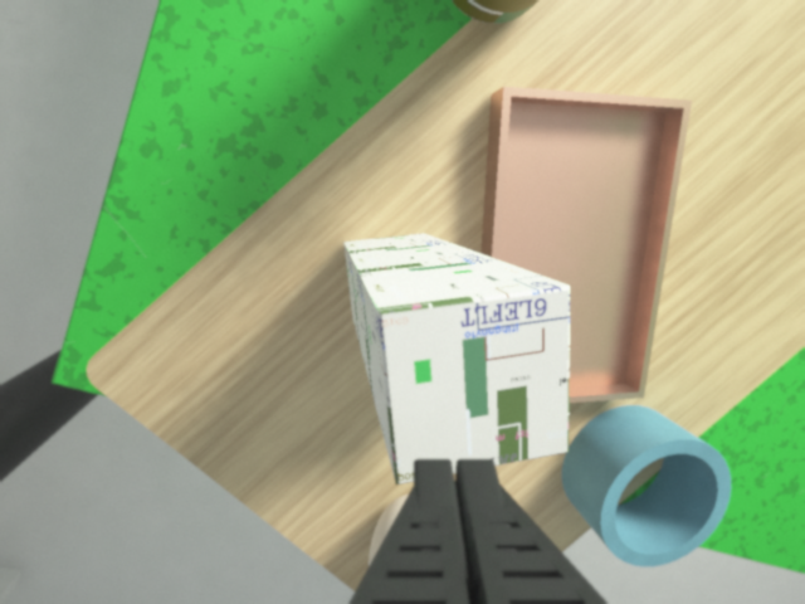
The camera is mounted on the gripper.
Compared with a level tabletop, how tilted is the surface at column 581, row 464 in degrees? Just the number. 90
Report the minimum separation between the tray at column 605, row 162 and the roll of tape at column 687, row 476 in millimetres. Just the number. 15
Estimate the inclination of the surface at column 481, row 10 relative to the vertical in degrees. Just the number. 0
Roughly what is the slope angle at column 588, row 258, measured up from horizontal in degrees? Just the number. 0
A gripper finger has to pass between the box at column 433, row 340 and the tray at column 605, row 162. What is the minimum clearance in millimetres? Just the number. 32
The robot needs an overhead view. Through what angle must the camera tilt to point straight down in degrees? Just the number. 17
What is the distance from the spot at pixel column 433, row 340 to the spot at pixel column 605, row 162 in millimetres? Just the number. 225
